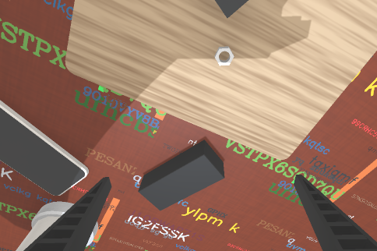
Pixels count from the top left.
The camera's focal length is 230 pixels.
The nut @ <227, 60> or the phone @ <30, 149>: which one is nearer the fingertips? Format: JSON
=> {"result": "nut"}
